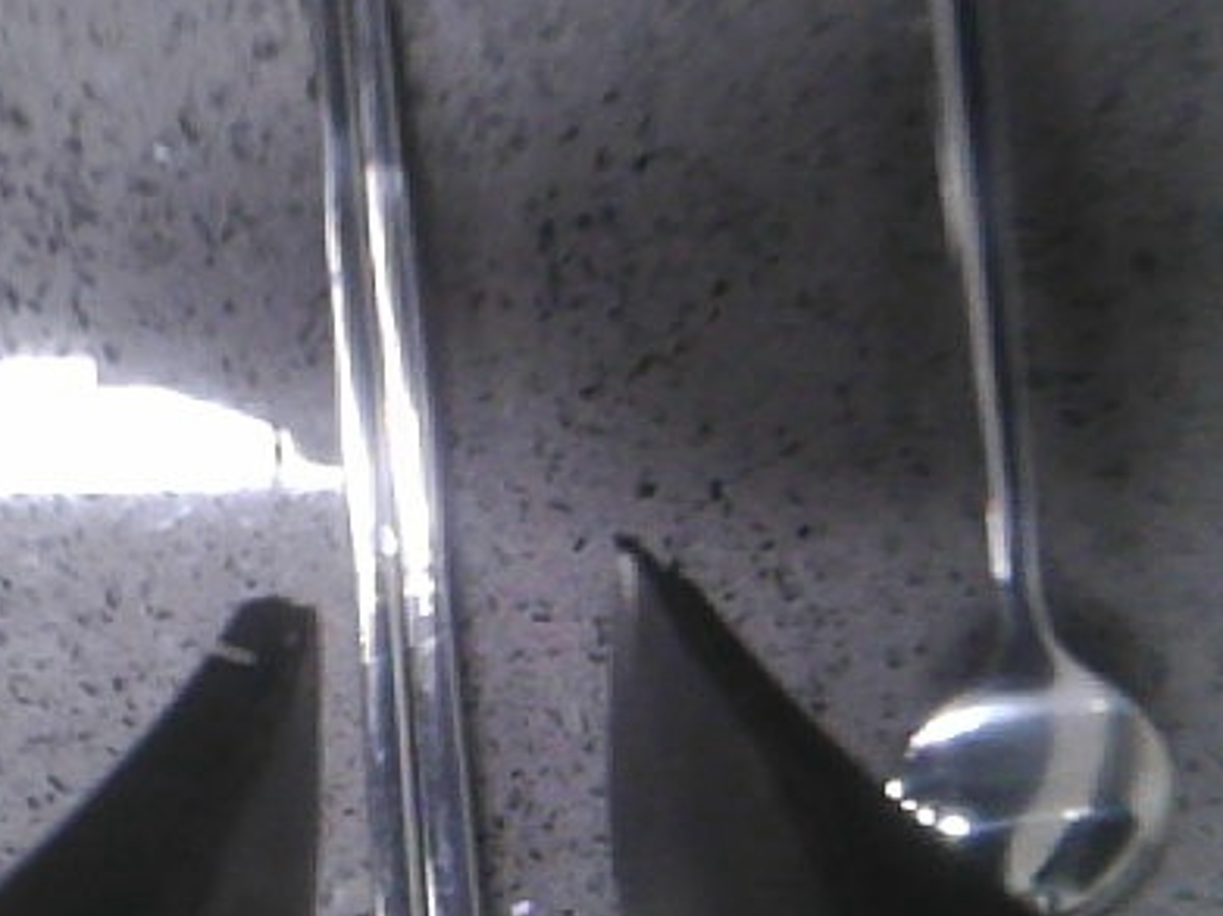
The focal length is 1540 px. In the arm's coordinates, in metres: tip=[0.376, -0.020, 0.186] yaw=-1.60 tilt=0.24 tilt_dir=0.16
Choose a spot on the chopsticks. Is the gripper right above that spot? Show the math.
Chopsticks: pixel (380, 351)
Spot straight below the gripper: (503, 461)
Error right in the picture ≈ -0.015 m
Error up in the picture ≈ 0.015 m
Picture right, in the arm's axes = (cos(yaw), sin(yaw)) = (cos(-1.60), sin(-1.60)) = (-0.029, -1.000)
Picture up, in the arm's axes = (-sin(yaw), cos(yaw)) = (1.000, -0.029)
Move = error right * picture right + error up * picture up = -0.015 * (-0.029, -1.000) + 0.015 * (1.000, -0.029) = (0.015, 0.015) m
New position = tip + move = (0.376, -0.020) + (0.015, 0.015) = (0.391, -0.005) m
Distance to move = sqrt(0.015^2 + 0.015^2) = 0.021 m
Lined up (within 0.02 m)? 0.021 >= 0.02, so no
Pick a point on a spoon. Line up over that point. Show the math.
Spoon: pixel (977, 257)
Spot straight below the gripper: (503, 461)
Error right in the picture ≈ 0.058 m
Error up in the picture ≈ 0.025 m
Picture right, in the arm's axes = (cos(yaw), sin(yaw)) = (cos(-1.60), sin(-1.60)) = (-0.029, -1.000)
Picture up, in the arm's axes = (-sin(yaw), cos(yaw)) = (1.000, -0.029)
Move = error right * picture right + error up * picture up = 0.058 * (-0.029, -1.000) + 0.025 * (1.000, -0.029) = (0.023, -0.059) m
New position = tip + move = (0.376, -0.020) + (0.023, -0.059) = (0.399, -0.079) m
Distance to move = sqrt(0.023^2 + (-0.059)^2) = 0.063 m
Lined up before the move (within 0.02 m)? 0.063 >= 0.02, so no
